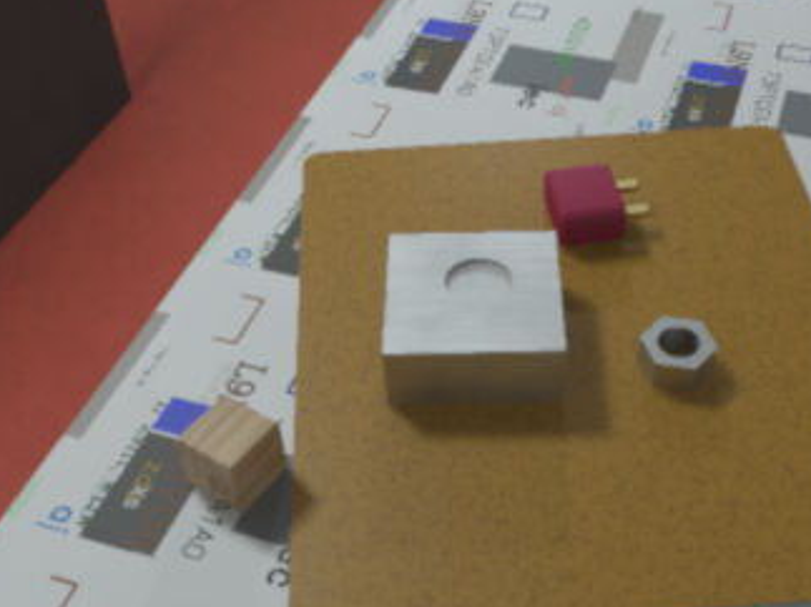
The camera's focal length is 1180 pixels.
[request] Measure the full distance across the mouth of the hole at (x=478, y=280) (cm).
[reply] 3.3 centimetres.
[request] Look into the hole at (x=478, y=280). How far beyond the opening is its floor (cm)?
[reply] 0.3 centimetres.
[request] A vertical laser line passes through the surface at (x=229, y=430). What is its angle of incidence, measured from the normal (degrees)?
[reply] 0 degrees.
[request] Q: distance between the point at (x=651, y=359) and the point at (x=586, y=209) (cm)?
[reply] 10.5 centimetres.
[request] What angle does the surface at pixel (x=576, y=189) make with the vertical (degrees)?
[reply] 90 degrees.
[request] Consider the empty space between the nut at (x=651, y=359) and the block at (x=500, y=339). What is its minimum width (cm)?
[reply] 3.7 centimetres.
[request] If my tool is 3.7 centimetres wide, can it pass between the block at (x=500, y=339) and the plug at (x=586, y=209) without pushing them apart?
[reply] Nope.
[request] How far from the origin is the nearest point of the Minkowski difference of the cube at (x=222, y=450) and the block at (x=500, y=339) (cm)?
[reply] 5.6 centimetres.
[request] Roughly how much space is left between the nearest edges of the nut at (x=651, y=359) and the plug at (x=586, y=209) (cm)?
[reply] 7.3 centimetres.
